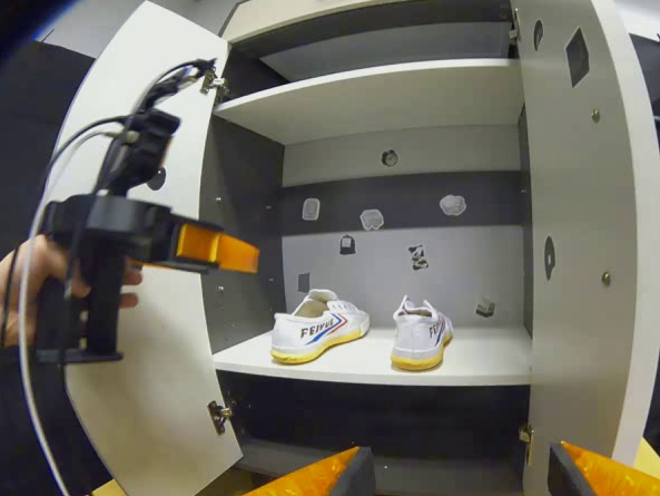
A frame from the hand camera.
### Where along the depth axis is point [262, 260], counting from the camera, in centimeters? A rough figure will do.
Looks like 69 cm.

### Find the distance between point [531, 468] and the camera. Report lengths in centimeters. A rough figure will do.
27 cm or so.

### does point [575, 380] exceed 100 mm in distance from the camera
yes

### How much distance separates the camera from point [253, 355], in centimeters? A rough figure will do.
Somewhere near 52 cm.

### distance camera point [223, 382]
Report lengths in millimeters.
The camera is 519 mm from point [223, 382].

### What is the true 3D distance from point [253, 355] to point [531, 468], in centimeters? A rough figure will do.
Roughly 42 cm.

